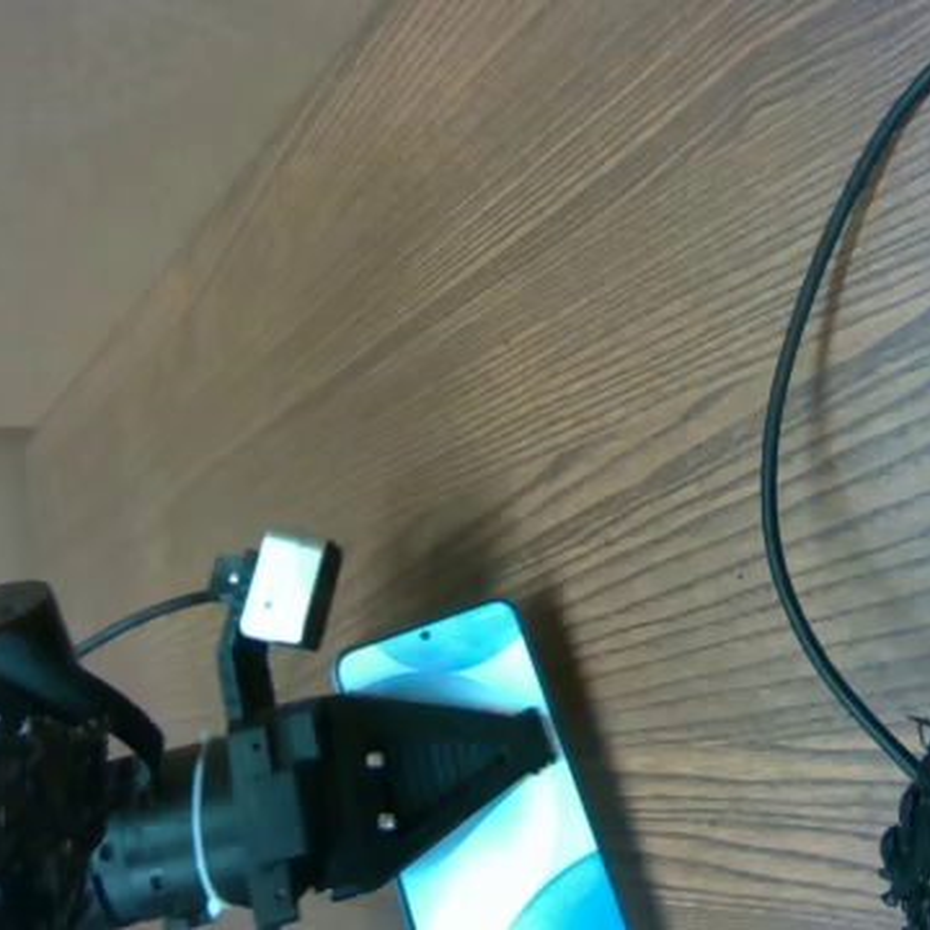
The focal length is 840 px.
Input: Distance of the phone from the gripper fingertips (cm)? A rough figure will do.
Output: Distance is 24 cm.
